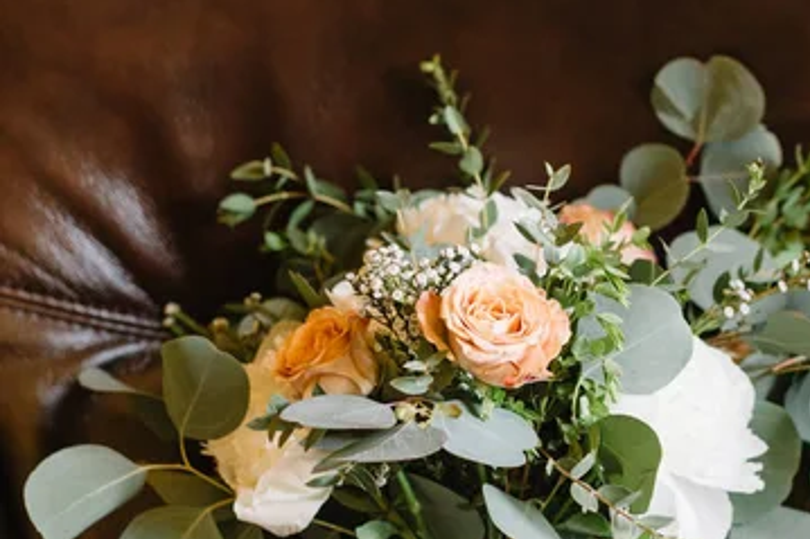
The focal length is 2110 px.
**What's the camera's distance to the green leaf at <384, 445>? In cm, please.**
about 98.4 cm

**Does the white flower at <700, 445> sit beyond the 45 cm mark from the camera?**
yep

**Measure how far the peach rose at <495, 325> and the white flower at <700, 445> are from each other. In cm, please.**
about 14.3 cm

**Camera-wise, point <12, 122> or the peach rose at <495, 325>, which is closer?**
the peach rose at <495, 325>

